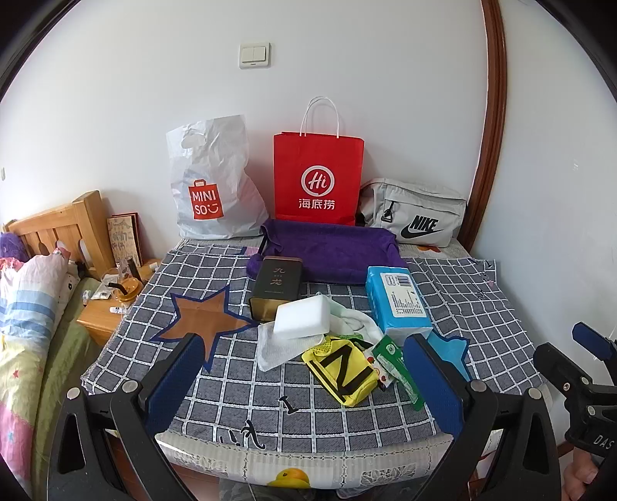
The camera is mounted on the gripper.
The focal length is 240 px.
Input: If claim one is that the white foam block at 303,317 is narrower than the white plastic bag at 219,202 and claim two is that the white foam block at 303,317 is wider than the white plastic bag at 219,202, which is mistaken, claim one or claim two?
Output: claim two
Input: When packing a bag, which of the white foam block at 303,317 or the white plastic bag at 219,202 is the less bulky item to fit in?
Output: the white foam block
